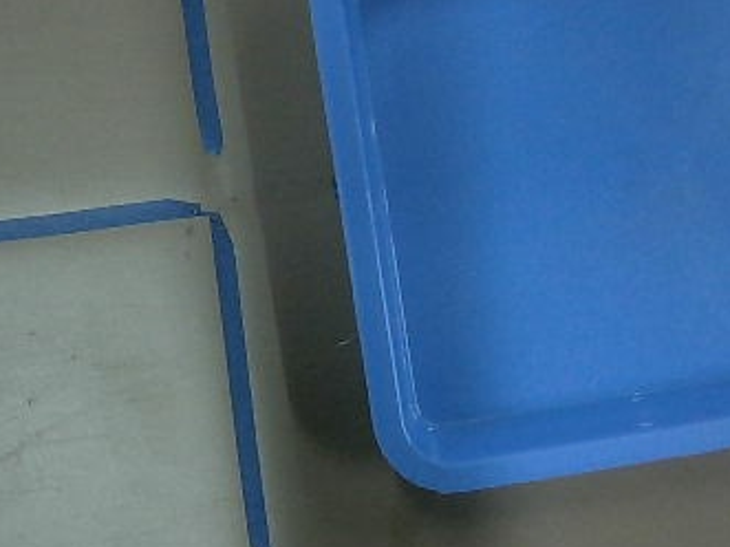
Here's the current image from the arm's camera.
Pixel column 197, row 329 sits 0.49 m from the camera.
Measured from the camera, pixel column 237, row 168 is 0.48 m away.
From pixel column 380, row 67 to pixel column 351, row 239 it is 0.09 m.
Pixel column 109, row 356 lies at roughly 0.48 m from the camera.
